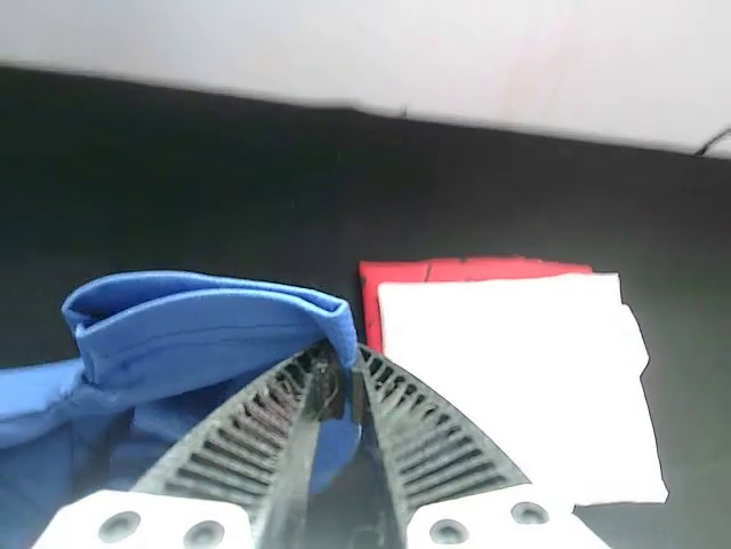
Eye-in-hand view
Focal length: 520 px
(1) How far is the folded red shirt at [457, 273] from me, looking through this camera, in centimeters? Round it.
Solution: 37 centimeters
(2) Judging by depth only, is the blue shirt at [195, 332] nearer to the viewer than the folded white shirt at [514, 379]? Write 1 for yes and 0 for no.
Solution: 1
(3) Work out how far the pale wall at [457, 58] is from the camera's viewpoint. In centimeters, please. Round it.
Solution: 45 centimeters
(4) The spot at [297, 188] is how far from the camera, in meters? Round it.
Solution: 0.40 meters
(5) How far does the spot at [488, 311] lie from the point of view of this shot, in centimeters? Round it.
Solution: 35 centimeters
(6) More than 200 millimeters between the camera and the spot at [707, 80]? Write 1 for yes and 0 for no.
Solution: 1
